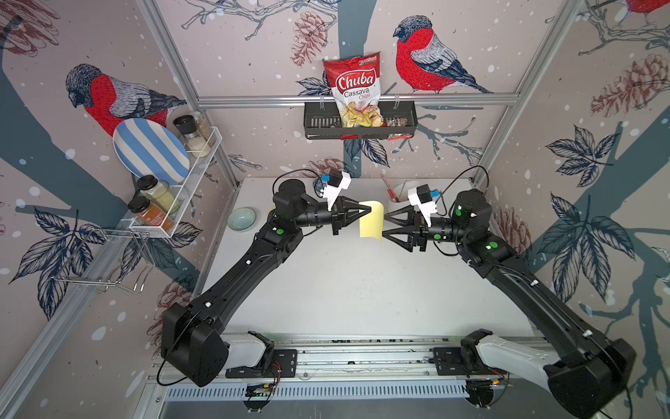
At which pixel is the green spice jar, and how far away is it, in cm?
(157, 191), 65.2 cm
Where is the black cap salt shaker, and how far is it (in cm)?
(187, 126), 79.7 cm
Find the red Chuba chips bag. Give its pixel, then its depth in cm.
(354, 80), 80.9 cm
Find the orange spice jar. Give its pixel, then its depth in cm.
(141, 206), 59.9 cm
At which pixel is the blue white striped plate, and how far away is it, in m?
(142, 147), 0.706 m
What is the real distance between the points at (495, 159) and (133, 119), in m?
1.343
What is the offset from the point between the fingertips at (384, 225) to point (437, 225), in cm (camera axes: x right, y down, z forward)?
11.5, -0.5, -5.1
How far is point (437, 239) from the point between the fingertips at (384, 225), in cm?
12.8
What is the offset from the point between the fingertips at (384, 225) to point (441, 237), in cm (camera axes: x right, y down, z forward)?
12.4, 2.3, -5.0
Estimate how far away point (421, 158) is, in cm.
121.3
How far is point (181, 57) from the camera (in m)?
0.840
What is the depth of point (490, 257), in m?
0.509
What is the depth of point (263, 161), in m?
1.206
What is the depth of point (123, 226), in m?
0.629
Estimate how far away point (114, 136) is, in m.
0.645
